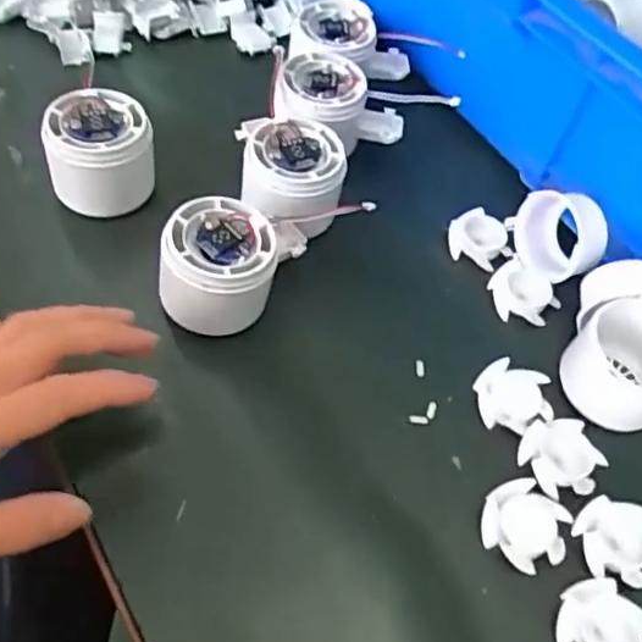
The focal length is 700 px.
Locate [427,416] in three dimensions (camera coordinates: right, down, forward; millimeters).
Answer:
(56, 50, 370)

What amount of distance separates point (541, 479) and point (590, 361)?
7.0 centimetres

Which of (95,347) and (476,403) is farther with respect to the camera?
(476,403)

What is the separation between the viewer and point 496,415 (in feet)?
1.208

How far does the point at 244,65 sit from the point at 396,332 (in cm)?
25.0

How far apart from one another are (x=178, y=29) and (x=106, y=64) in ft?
0.194

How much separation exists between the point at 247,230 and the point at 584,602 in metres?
0.235

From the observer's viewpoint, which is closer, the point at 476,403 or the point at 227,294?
the point at 227,294

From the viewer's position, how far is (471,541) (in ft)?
1.100

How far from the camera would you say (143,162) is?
39.5 cm

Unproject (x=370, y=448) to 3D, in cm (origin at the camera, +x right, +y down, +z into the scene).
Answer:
(2.5, 6.4, 35.0)

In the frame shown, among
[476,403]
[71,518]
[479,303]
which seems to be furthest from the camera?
[479,303]

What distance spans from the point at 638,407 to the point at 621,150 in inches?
5.92

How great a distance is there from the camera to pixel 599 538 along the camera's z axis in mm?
334

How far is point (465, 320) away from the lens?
1.332ft

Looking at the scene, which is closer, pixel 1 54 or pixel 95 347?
pixel 95 347

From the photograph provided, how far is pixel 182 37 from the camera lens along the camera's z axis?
1.686ft

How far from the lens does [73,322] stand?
30.3cm

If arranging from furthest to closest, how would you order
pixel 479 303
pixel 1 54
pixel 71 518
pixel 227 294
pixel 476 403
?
pixel 1 54 > pixel 479 303 > pixel 476 403 > pixel 227 294 > pixel 71 518

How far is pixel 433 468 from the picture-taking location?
1.153 ft

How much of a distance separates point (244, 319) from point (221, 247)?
1.59 inches

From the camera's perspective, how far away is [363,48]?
1.527 feet

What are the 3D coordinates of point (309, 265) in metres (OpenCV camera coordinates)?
(-0.007, -0.032, 0.403)
